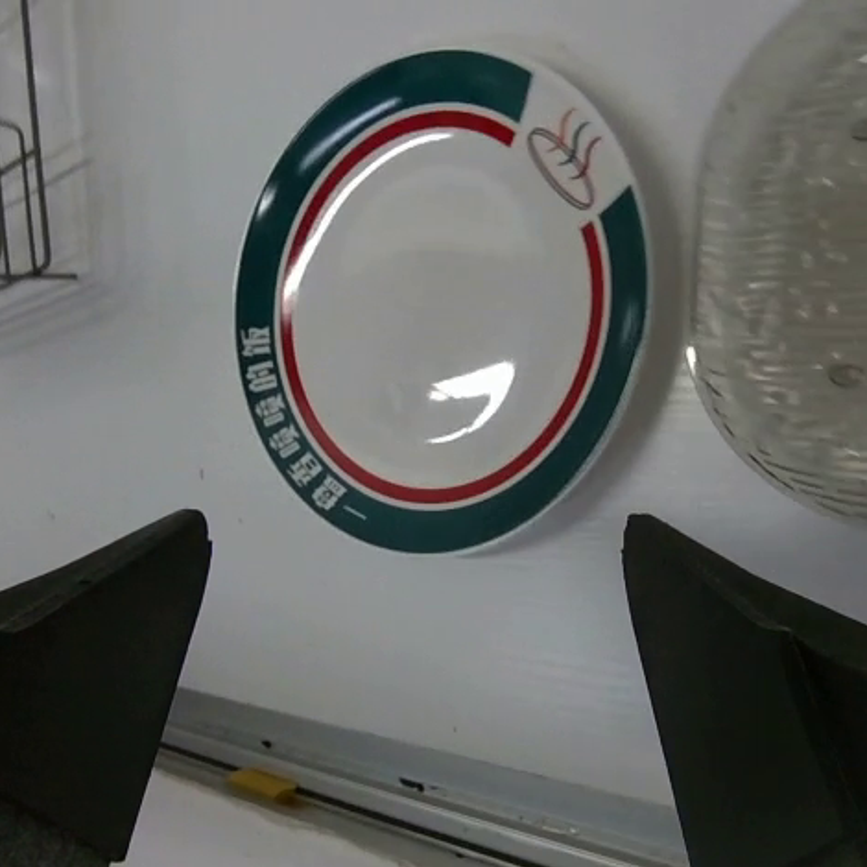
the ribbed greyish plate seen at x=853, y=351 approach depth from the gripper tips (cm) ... 6.2
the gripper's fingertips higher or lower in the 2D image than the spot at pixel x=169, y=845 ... higher
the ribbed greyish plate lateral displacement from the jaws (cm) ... right: 11.7
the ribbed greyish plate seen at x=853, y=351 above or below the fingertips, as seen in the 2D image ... above
